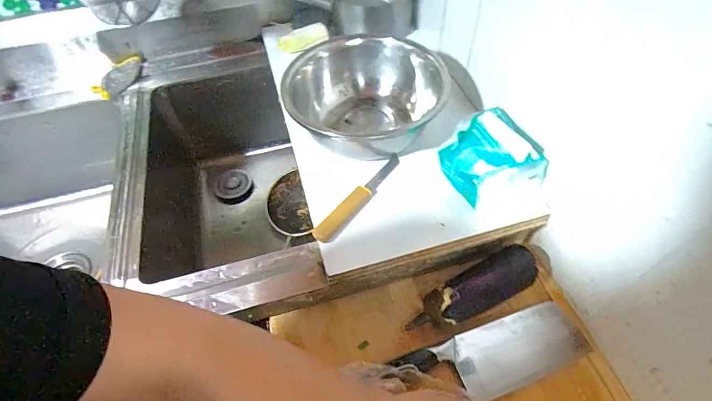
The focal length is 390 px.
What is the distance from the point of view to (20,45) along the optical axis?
0.759 m

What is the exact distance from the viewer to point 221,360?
251mm

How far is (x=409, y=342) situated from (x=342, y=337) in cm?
8.6

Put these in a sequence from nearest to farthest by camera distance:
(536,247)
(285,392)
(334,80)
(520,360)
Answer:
(285,392), (520,360), (536,247), (334,80)

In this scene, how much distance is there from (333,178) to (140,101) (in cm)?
47.6

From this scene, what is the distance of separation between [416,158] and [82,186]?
779 millimetres

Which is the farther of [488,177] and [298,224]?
[298,224]

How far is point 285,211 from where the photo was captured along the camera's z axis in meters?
0.872

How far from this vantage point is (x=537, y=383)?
467mm

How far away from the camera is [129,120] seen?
0.824 metres

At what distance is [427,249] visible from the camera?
19.46 inches

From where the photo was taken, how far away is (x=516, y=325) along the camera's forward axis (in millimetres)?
507

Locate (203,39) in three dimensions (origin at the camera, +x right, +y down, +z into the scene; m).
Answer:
(-0.320, -0.340, 0.830)

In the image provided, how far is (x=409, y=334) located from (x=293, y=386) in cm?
25.3

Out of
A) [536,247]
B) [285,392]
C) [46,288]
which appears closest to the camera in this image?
[46,288]

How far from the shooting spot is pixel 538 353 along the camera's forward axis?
0.486 metres

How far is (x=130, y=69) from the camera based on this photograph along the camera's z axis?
81.0 centimetres

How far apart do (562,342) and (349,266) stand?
28.4 centimetres

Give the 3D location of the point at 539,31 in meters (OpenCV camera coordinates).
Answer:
(0.270, -0.248, 0.579)

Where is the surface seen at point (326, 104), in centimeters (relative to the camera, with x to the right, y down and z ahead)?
(-4.9, -15.7, 64.8)

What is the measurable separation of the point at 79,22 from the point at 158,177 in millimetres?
329

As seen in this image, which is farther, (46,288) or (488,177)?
(488,177)

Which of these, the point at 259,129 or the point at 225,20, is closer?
the point at 225,20
